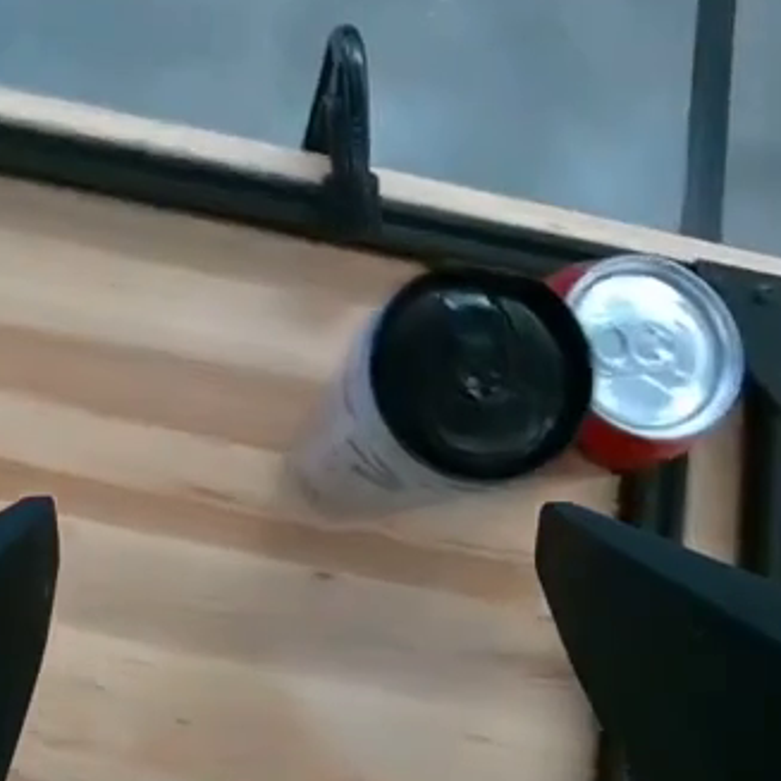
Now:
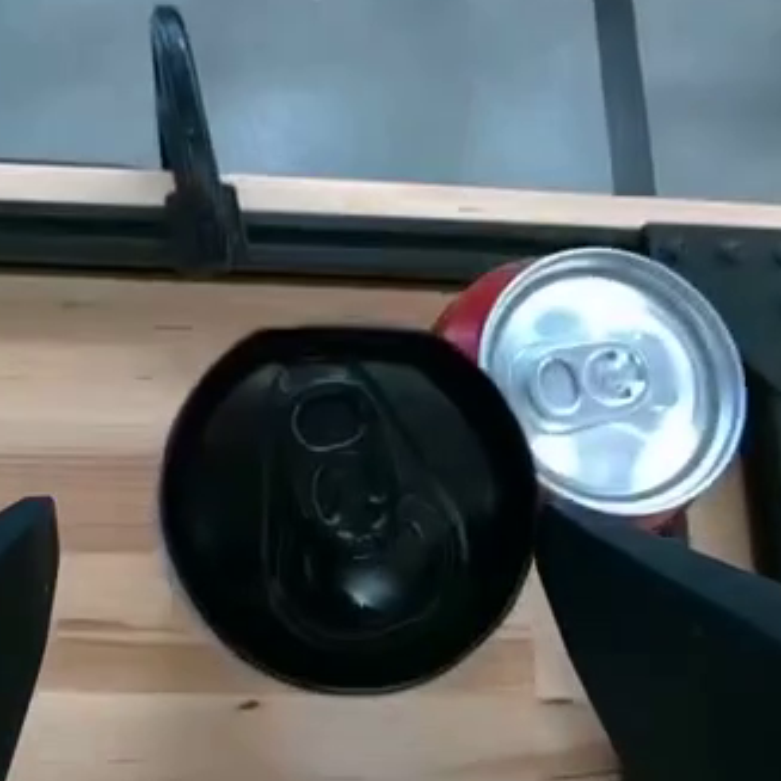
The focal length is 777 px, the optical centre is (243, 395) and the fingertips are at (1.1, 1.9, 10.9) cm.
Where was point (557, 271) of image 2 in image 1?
[625, 268]
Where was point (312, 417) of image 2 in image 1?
[468, 324]
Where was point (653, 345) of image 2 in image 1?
[683, 331]
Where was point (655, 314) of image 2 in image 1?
[689, 311]
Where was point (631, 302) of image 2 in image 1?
[673, 300]
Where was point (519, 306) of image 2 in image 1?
[594, 287]
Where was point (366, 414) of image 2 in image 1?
[499, 330]
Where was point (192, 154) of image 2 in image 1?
[354, 147]
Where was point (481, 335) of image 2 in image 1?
[566, 301]
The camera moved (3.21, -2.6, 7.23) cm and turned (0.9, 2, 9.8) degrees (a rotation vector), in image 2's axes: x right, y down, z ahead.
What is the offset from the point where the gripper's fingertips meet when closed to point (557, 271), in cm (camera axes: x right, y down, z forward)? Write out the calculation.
Match in image 1: (625, 268)
Lens distortion: small
Corrected for the turn = (625, 268) rotated by (-0.9, -2, -9.8) degrees = (565, 223)
Disparity in y = 223 − 271 = -48 px
Pixels from centre = 223 − 395 = -172 px
Depth = (focal length × move down − pixels from centre × move ahead) / disparity = (777 × (-2.6) − (-172) × 7.23) / (-48) = (-2020.2 − (-1243.56)) / (-48) = -776.64 / (-48) = 16.2 cm
Right of the camera = (x − centre x) × depth / focal length = (557 − 243) × 16.2 / 777 = 6.5 cm
Down from the camera = (y − centre y) × depth / focal length = (271 − 395) × 16.2 / 777 = -2.6 cm
Offset = (right, down, depth) − fingertips = (6.5, -2.6, 16.2) − (1.1, 1.9, 10.9) = (5.4, -4.5, 5.3) cm
Would the fingertips close on that exact spot? no
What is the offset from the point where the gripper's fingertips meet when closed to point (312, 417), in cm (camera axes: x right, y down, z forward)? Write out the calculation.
Match in image 1: (468, 324)
Lens distortion: small
Corrected for the turn = (468, 324) rotated by (-0.9, -2, -9.8) degrees = (425, 302)
Disparity in y = 302 − 417 = -115 px
Pixels from centre = 302 − 395 = -93 px
Depth = (focal length × move down − pixels from centre × move ahead) / disparity = (777 × (-2.6) − (-93) × 7.23) / (-115) = (-2020.2 − (-672.39)) / (-115) = -1347.81 / (-115) = 11.7 cm
Right of the camera = (x − centre x) × depth / focal length = (312 − 243) × 11.7 / 777 = 1.0 cm
Down from the camera = (y − centre y) × depth / focal length = (417 − 395) × 11.7 / 777 = 0.3 cm
Offset = (right, down, depth) − fingertips = (1.0, 0.3, 11.7) − (1.1, 1.9, 10.9) = (-0.1, -1.6, 0.8) cm
Would the fingertips close on that exact spot? maybe
